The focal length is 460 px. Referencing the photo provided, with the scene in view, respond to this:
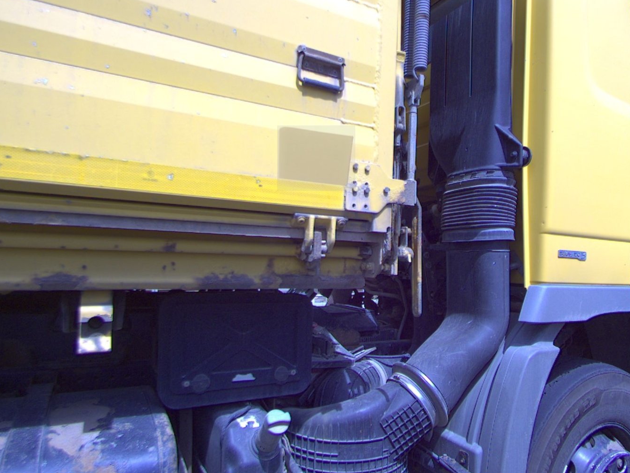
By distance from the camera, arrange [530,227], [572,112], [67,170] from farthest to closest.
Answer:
[530,227] > [572,112] > [67,170]

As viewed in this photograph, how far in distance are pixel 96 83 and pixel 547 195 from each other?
132cm

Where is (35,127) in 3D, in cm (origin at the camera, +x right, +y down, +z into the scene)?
(-67, -25, 120)

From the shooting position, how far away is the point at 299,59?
111 centimetres

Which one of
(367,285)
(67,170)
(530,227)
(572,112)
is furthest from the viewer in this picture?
(367,285)

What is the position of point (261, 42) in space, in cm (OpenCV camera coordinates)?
(-13, -46, 118)

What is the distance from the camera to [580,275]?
1490 millimetres

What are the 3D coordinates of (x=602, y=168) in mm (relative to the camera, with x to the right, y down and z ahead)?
(992, -227, 1512)

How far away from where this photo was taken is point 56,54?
122 cm

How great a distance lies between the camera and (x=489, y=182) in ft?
5.10

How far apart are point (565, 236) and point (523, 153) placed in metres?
0.34

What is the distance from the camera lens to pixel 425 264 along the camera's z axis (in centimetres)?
196

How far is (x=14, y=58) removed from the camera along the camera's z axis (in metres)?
1.20

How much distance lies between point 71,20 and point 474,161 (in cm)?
128

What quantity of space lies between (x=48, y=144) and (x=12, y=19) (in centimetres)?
28

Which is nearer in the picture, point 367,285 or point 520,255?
point 520,255

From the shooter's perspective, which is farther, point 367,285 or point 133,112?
point 367,285

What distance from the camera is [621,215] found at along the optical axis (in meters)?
1.66

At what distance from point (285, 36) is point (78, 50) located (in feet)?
1.80

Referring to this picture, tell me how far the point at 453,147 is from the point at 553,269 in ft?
2.15

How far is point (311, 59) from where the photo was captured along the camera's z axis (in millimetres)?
1095

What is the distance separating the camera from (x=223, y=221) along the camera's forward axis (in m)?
1.16
